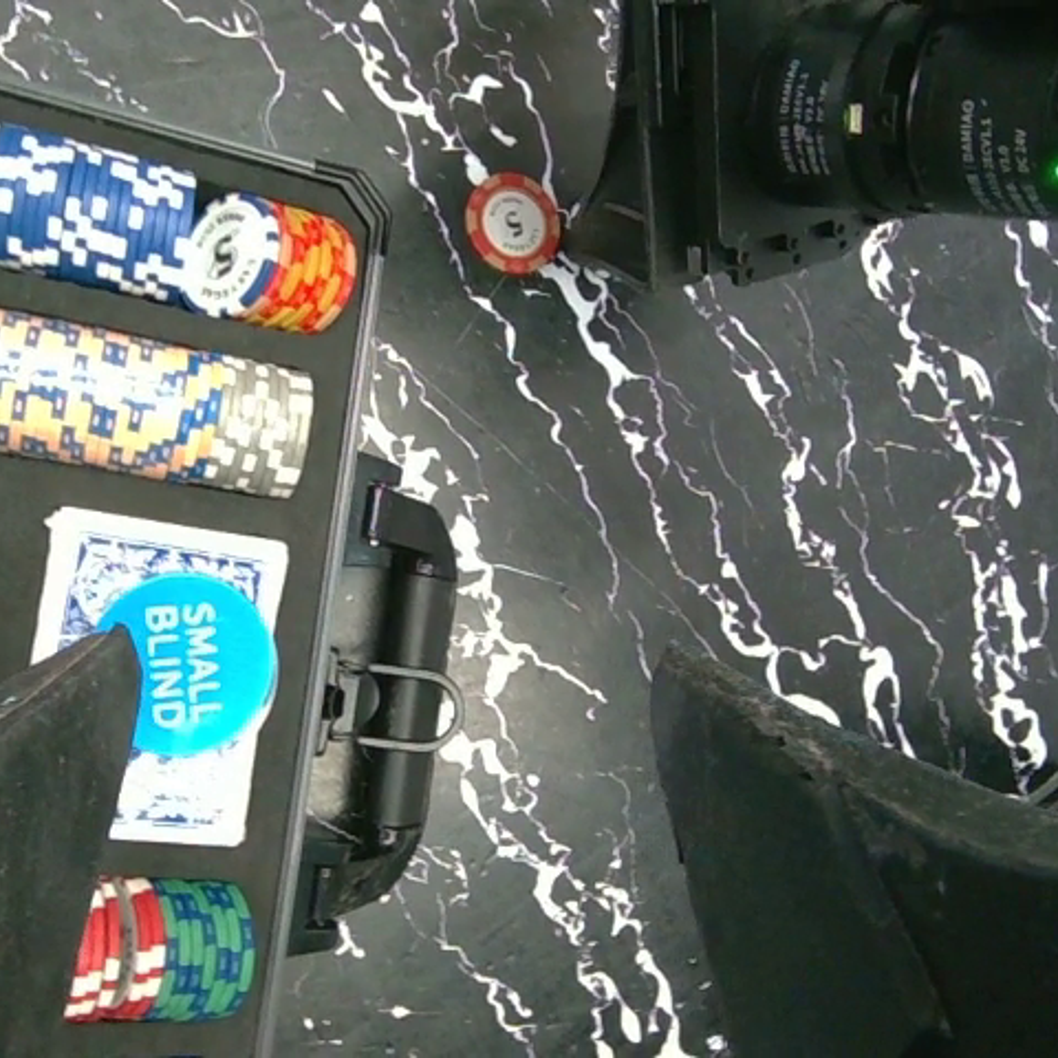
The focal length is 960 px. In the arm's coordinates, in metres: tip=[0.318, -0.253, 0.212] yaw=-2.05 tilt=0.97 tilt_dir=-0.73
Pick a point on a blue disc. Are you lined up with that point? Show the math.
Blue disc: pixel (188, 616)
Where the gripper would land if lowered vertically: (244, 624)
Offset right in the picture ≈ -0.016 m
Offset up in the picture ≈ 0.002 m
Picture right, in the arm's axes = (cos(yaw), sin(yaw)) = (cos(-2.05), sin(-2.05)) = (-0.461, -0.887)
Picture up, in the arm's axes = (-sin(yaw), cos(yaw)) = (0.887, -0.461)
Move = offset right · picture right + offset up · picture up = -0.016 · (-0.461, -0.887) + 0.002 · (0.887, -0.461) = (0.009, 0.013) m
Goal = tip + move = (0.318, -0.253) + (0.009, 0.013) = (0.327, -0.240) m
Length of the move = √(0.009² + 0.013²) = 0.016 m
Lined up (within 0.02 m)? 0.016 < 0.02, so yes
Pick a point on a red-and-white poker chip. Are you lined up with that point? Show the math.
Red-and-white poker chip: pixel (512, 219)
Where the gripper would land if lowered vertically: (244, 624)
Offset right in the picture ≈ 0.115 m
Offset up in the picture ≈ 0.153 m
Picture right, in the arm's axes = (cos(yaw), sin(yaw)) = (cos(-2.05), sin(-2.05)) = (-0.461, -0.887)
Picture up, in the arm's axes = (-sin(yaw), cos(yaw)) = (0.887, -0.461)
Move = offset right · picture right + offset up · picture up = 0.115 · (-0.461, -0.887) + 0.153 · (0.887, -0.461) = (0.083, -0.173) m
Goal = tip + move = (0.318, -0.253) + (0.083, -0.173) = (0.401, -0.426) m
Length of the move = √(0.083² + (-0.173)²) = 0.192 m
Lined up (within 0.02 m)? 0.192 ≥ 0.02, so no
